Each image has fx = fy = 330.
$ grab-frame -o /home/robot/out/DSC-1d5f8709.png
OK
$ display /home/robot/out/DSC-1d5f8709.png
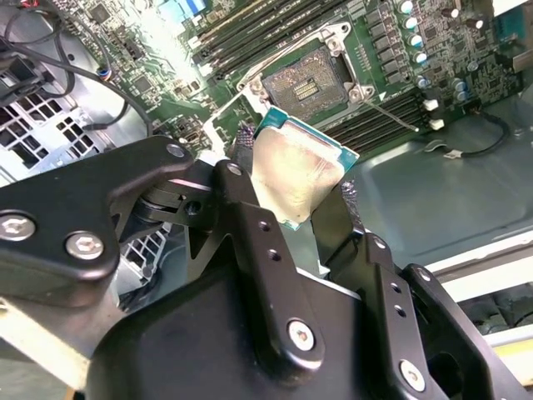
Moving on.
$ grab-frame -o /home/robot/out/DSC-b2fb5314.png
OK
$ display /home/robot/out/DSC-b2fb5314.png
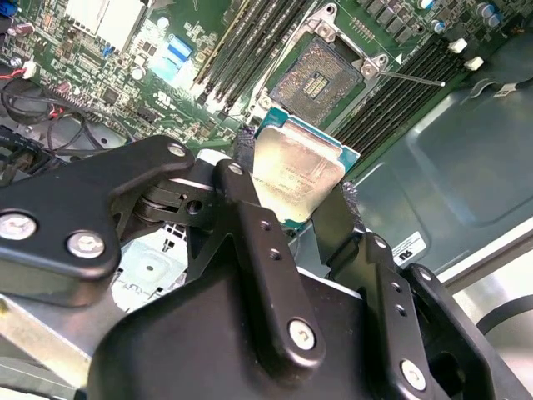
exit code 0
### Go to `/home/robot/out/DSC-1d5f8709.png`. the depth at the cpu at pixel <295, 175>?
~0.139 m.

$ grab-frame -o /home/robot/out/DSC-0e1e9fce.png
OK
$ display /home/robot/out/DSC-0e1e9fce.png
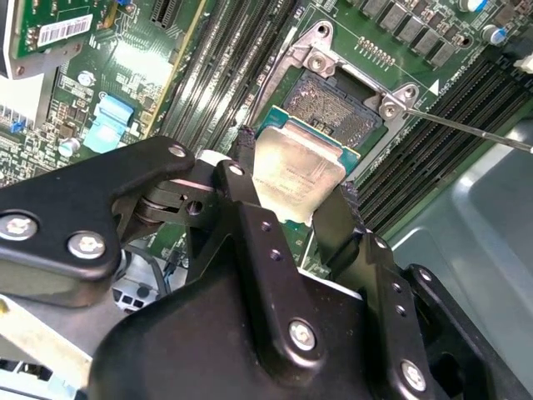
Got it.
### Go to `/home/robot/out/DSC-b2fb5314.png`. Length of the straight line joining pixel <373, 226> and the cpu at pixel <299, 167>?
~0.143 m.

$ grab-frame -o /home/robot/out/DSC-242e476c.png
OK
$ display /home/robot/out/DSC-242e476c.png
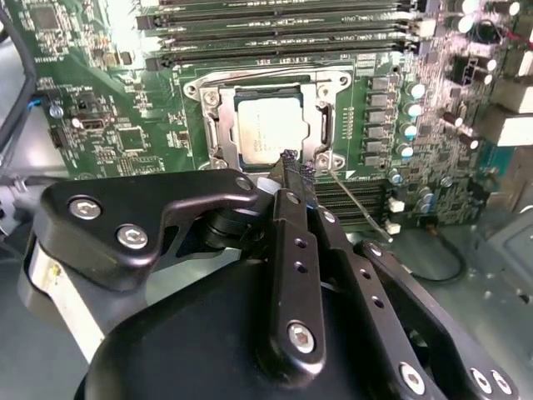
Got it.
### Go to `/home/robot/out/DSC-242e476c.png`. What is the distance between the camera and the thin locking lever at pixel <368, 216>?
~0.250 m.

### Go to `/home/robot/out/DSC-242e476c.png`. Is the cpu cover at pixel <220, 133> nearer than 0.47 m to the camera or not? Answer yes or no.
Yes.

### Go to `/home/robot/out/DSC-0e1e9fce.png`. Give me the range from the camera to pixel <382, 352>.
~0.070 m.

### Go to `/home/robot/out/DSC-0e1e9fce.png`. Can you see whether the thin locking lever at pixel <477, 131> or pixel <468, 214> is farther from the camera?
Pixel <468, 214>.

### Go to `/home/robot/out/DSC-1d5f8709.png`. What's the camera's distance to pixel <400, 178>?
~0.286 m.

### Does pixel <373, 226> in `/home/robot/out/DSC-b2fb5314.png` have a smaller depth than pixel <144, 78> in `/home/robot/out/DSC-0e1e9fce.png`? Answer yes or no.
No.

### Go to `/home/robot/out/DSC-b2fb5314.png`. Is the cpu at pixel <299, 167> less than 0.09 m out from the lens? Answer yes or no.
No.

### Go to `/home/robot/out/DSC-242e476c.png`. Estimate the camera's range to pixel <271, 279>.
~0.076 m.

